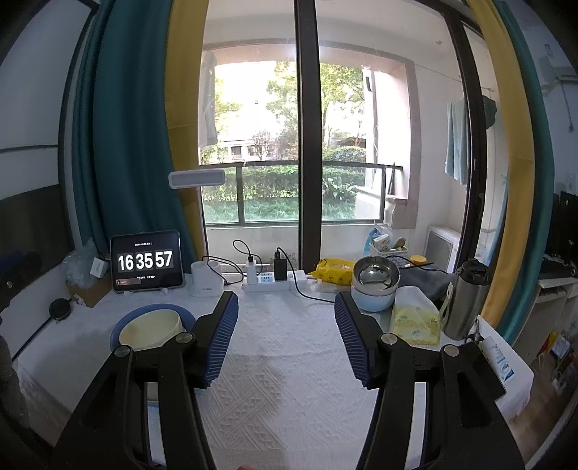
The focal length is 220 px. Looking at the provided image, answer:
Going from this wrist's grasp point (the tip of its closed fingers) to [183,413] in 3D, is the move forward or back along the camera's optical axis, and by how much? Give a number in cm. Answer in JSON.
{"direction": "back", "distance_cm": 8.6}

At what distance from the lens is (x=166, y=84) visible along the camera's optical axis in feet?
1.510

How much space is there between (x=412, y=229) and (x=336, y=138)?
127.4 centimetres

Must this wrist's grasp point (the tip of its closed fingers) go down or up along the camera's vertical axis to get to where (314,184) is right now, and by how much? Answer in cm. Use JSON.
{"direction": "up", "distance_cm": 20.6}

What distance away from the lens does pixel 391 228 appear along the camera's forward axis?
218.0cm

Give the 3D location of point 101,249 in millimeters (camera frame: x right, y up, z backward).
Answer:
(-682, -47, -613)

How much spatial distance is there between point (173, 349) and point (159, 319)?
0.341 metres

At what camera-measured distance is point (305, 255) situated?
2.563ft

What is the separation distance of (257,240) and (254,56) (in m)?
1.695

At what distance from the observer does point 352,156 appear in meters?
2.103

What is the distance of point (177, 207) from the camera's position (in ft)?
1.944

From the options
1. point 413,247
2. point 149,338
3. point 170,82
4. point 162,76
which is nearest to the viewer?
point 149,338

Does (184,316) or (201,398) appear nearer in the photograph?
(201,398)

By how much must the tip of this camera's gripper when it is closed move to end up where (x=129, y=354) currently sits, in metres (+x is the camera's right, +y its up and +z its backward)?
(-0.062, -0.009, 0.068)

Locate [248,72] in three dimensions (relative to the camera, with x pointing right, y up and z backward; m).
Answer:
(-0.297, 1.306, -1.403)

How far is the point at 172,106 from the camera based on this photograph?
1.610 feet

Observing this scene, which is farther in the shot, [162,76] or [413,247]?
[413,247]

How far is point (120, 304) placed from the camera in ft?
1.598

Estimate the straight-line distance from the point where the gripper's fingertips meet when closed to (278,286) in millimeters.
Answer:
509

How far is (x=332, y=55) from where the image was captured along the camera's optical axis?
65.96 inches

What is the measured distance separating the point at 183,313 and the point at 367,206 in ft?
7.539

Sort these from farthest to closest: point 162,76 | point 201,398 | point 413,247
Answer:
point 413,247, point 162,76, point 201,398

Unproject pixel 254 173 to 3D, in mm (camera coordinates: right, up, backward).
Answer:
(-301, 601, -2057)

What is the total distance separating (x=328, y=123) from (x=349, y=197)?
0.798 m

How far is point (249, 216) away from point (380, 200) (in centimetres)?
143.1

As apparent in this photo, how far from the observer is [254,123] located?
5.246 feet

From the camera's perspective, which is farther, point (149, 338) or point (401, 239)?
point (401, 239)
